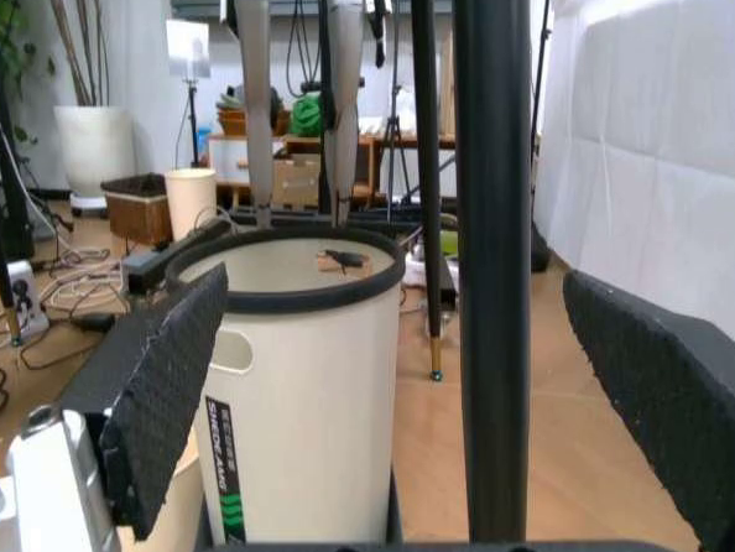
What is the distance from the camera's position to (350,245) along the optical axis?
462 millimetres

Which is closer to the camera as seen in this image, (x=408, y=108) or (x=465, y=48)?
(x=465, y=48)

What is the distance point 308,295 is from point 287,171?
6.153 feet

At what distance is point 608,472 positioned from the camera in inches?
31.56

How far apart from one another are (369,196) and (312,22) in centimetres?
85.5

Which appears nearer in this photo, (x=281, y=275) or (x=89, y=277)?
(x=281, y=275)

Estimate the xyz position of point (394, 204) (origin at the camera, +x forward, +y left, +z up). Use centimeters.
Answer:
(212.2, -13.7, 28.6)

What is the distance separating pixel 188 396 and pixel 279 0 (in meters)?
2.48

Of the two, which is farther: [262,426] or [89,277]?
[89,277]

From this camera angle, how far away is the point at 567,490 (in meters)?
0.77

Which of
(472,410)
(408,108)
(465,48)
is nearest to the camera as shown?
(465,48)

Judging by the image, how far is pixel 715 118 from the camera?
2.854 feet

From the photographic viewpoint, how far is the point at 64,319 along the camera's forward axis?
1.30m

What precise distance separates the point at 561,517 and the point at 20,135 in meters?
3.51

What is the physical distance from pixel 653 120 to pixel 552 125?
2.578ft

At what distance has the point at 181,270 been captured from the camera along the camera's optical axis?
356 millimetres

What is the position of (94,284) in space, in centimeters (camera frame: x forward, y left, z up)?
(155.2, 109.3, -2.3)

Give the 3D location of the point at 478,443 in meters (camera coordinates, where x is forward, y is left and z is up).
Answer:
(0.291, -0.079, -0.090)

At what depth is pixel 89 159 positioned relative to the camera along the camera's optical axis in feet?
7.42

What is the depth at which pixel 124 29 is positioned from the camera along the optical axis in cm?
249.9

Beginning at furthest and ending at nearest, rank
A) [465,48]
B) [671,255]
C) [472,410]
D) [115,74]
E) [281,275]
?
[115,74] → [671,255] → [281,275] → [472,410] → [465,48]

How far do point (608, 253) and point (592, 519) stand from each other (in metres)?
0.80

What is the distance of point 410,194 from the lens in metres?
2.21
